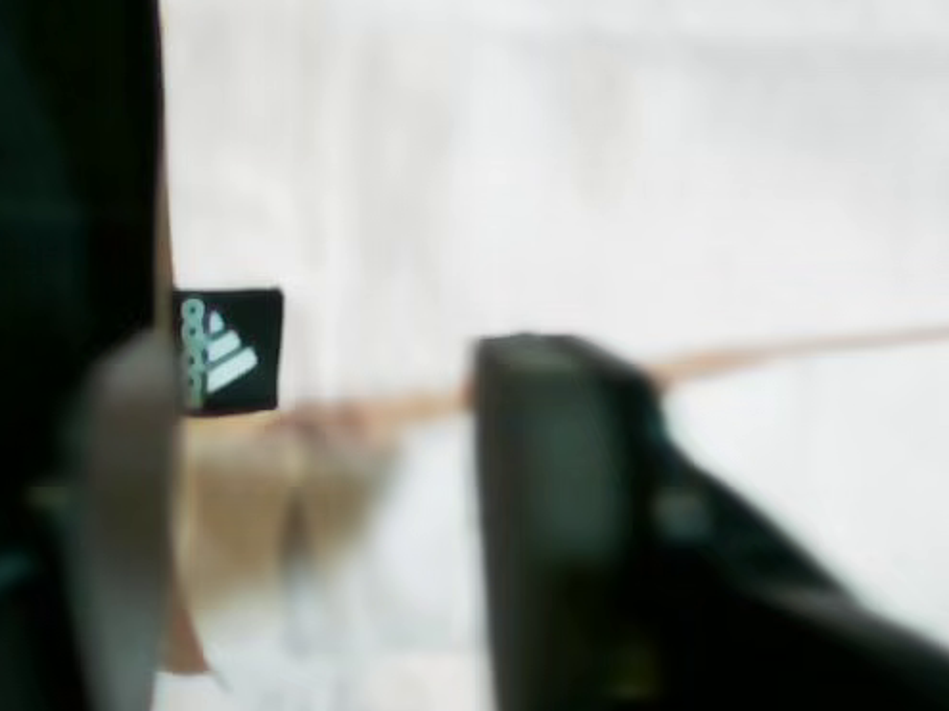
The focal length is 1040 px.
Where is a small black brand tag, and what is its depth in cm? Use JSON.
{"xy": [225, 349], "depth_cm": 15.4}
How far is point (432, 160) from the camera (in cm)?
15.1
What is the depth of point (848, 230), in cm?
15.8
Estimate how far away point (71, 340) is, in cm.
16.7
